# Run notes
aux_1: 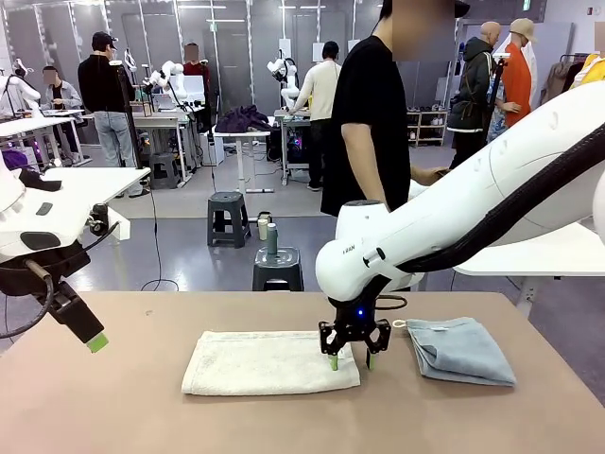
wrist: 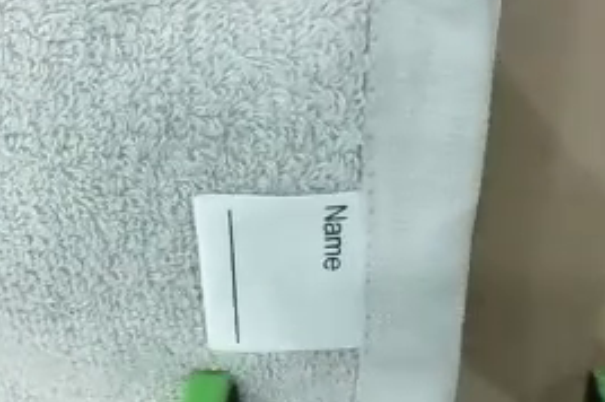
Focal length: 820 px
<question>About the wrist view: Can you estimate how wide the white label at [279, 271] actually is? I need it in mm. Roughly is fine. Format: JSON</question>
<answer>{"value_mm": 27}</answer>
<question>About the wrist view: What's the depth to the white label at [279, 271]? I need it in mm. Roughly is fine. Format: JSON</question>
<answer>{"value_mm": 134}</answer>
